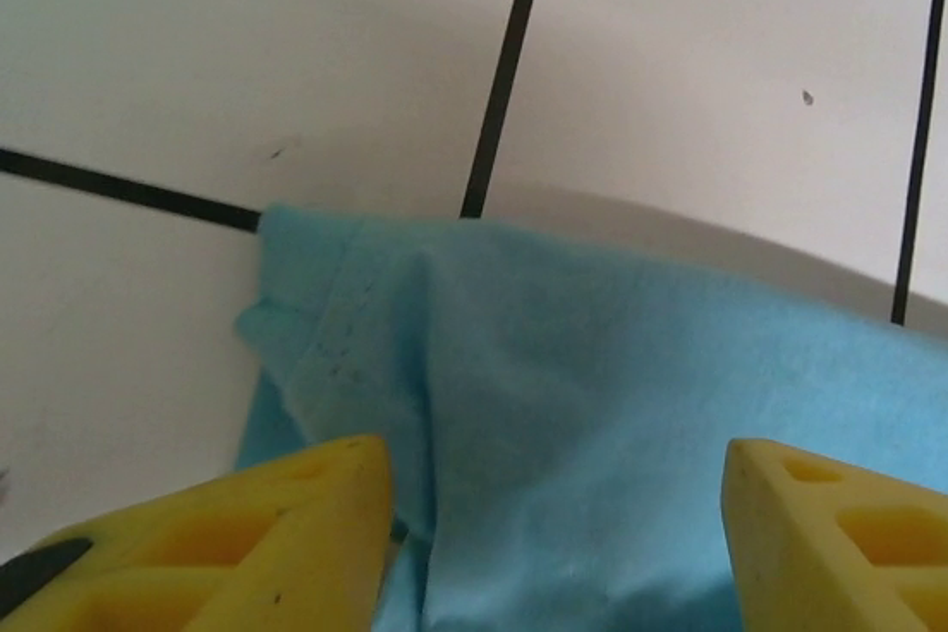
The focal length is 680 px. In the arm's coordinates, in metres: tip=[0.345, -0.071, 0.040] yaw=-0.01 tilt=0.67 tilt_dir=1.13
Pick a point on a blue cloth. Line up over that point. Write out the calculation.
Blue cloth: at (559, 390)
Where the gripper would land: (514, 443)
Error right in the image ≈ 0.008 m
Error up in the image ≈ 0.008 m
Image right, in the arm's axes = (cos(yaw), sin(yaw)) = (cos(-0.01), sin(-0.01)) = (1.000, -0.010)
Image up, in the arm's axes = (-sin(yaw), cos(yaw)) = (0.010, 1.000)
Move = error right * image right + error up * image up = 0.008 * (1.000, -0.010) + 0.008 * (0.010, 1.000) = (0.008, 0.008) m
Target = tip + move = (0.345, -0.071) + (0.008, 0.008) = (0.353, -0.063) m
Distance to move = sqrt(0.008^2 + 0.008^2) = 0.011 m
Lined up already (within 0.02 m)? 0.011 < 0.02, so yes
